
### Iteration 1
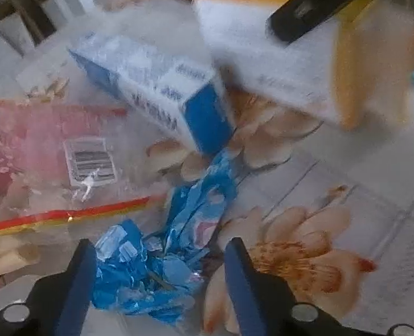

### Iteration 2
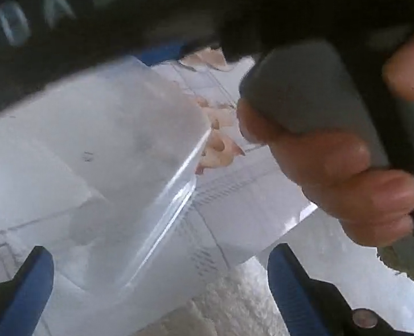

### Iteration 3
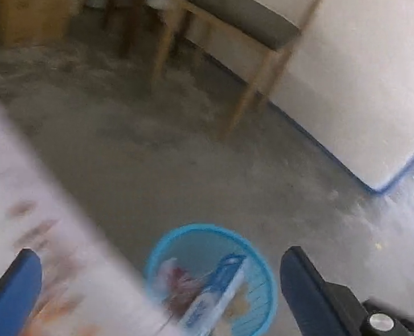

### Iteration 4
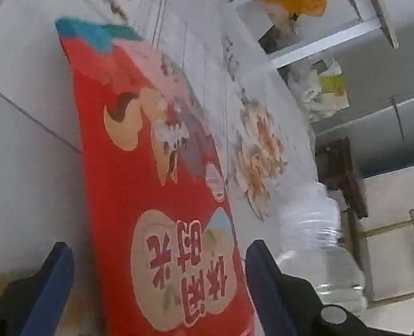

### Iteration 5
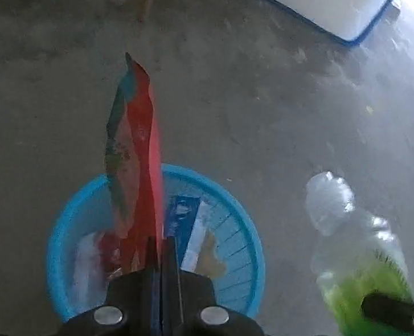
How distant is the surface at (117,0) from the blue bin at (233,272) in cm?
Measured point to point, the blue bin at (233,272) and the surface at (117,0) are 81.1 centimetres apart.
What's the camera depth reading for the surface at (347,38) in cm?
The z-distance from the camera to the surface at (347,38) is 112.0 centimetres.
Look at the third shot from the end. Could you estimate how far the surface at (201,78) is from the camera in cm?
Judging by eye, the surface at (201,78) is 149.5 centimetres from the camera.
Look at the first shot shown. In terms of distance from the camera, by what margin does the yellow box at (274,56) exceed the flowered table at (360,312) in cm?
With the flowered table at (360,312) set to zero depth, the yellow box at (274,56) sits at 5.7 centimetres.
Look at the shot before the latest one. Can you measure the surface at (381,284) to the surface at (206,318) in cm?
Straight-line distance, the surface at (381,284) to the surface at (206,318): 169.5 centimetres.
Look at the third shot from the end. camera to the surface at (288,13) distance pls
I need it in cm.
The surface at (288,13) lies at roughly 131.8 centimetres from the camera.
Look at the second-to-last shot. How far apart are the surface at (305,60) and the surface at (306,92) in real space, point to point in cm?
Straight-line distance, the surface at (305,60) to the surface at (306,92): 19.9 centimetres.
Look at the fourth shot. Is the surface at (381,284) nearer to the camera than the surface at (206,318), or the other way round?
Of the surface at (206,318) and the surface at (381,284), the one in front from the camera's view is the surface at (206,318).
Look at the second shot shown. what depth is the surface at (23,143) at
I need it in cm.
The range from the camera to the surface at (23,143) is 15.2 centimetres.
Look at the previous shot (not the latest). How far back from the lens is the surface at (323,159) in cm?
The surface at (323,159) sits 169.6 centimetres from the camera.
